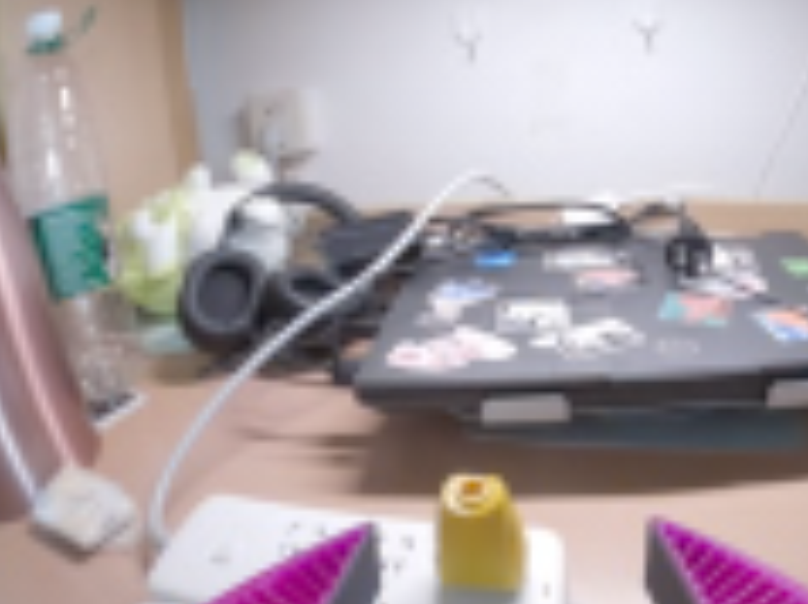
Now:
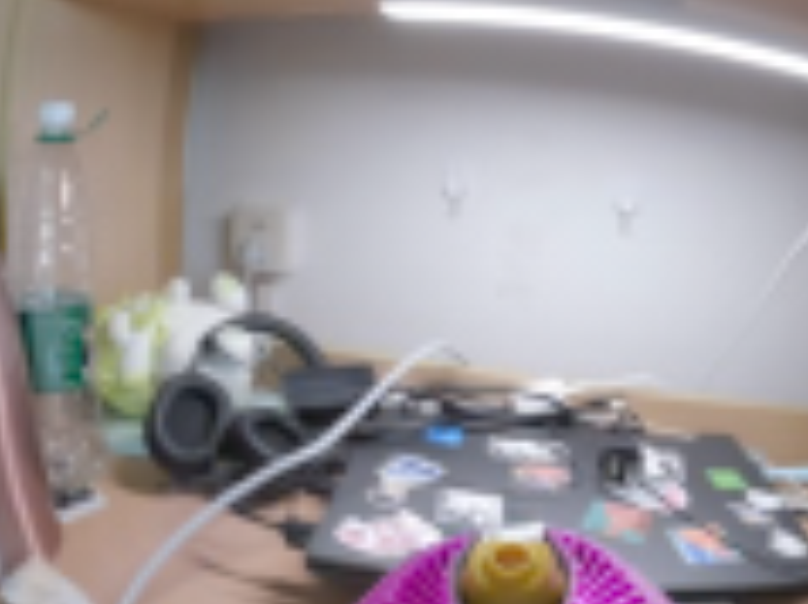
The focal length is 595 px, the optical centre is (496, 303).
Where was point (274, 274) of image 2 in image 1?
[299, 155]
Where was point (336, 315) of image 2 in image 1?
[368, 180]
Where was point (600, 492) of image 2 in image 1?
[672, 286]
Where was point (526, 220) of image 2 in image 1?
[547, 51]
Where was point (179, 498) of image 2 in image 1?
[224, 380]
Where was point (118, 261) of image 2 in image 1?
[135, 169]
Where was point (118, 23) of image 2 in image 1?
out of view
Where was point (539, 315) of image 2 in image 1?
[578, 147]
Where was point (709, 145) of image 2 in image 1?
out of view
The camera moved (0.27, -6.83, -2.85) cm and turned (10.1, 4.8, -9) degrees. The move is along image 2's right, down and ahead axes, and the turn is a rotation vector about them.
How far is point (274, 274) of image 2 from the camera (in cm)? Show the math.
Match in image 1: (299, 155)
Lens distortion: too large to triangulate
Estimated depth ≈ 77.7 cm
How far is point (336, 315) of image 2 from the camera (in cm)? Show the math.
Match in image 1: (368, 180)
Lens distortion: small
Corrected for the turn = (368, 180) rotated by (-10.1, -4.8, 9) degrees = (331, 263)
Shift in y = 263 − 315 = -52 px
Pixels from centre = 263 − 303 = -40 px
Depth = (focal length × move down − pixels from centre × move ahead) / shift = (595 × (-6.83) − (-40) × (-2.85)) / (-52) = (-4063.85 − 114) / (-52) = -4177.85 / (-52) = 80.3 cm
